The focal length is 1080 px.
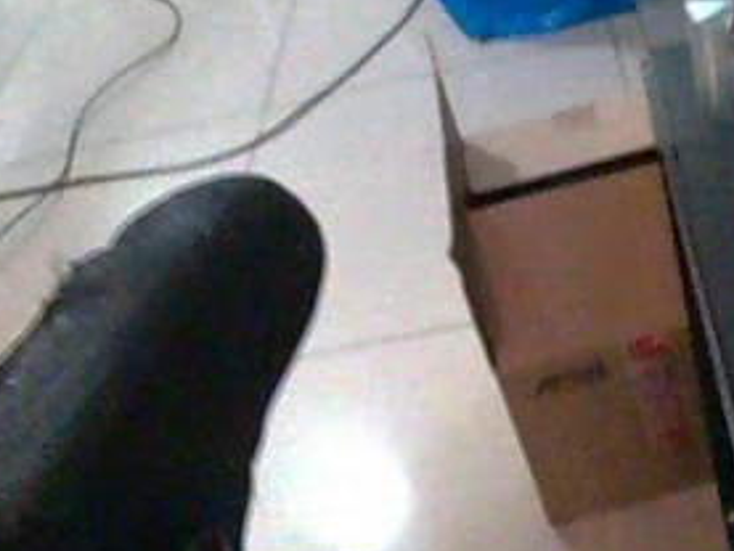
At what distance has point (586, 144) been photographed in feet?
3.23

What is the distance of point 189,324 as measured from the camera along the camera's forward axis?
0.08 metres

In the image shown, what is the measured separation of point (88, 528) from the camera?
6.8cm

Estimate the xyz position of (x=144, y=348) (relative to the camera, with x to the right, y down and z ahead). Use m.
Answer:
(-0.014, 0.005, 0.076)

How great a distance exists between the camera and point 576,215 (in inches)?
34.11

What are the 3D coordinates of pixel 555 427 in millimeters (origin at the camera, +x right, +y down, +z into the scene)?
(158, 128, 908)

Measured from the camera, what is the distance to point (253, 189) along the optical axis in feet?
0.32

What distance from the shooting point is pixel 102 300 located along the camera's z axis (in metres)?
0.08

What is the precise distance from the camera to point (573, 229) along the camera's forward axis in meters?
0.86

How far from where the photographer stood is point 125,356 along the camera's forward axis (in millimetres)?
74

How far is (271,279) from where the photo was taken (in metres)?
0.09
